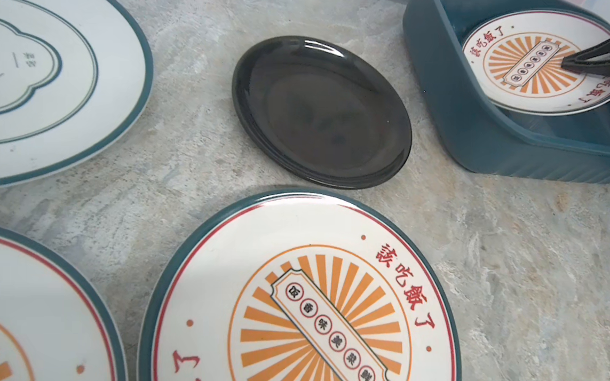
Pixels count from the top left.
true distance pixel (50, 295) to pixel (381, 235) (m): 0.184
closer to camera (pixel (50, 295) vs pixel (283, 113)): pixel (50, 295)
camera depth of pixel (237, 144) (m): 0.275
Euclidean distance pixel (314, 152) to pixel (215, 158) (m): 0.072
